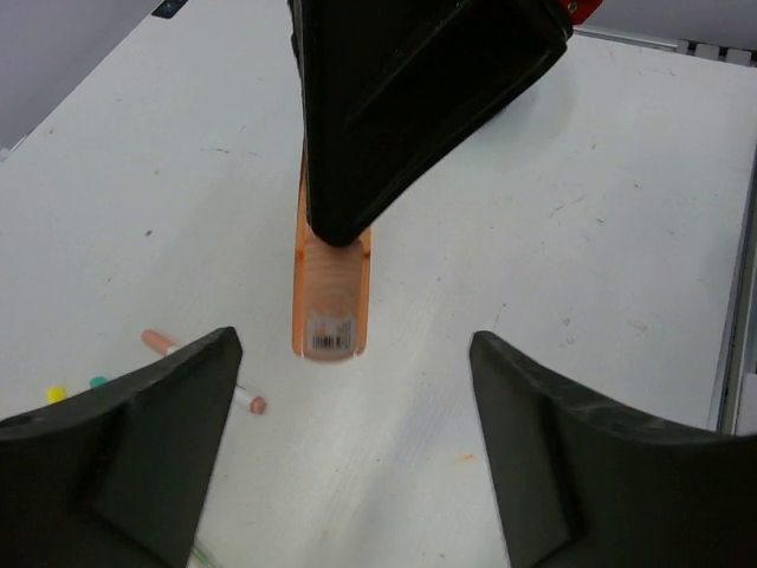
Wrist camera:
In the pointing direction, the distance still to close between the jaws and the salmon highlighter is twenty-two millimetres.
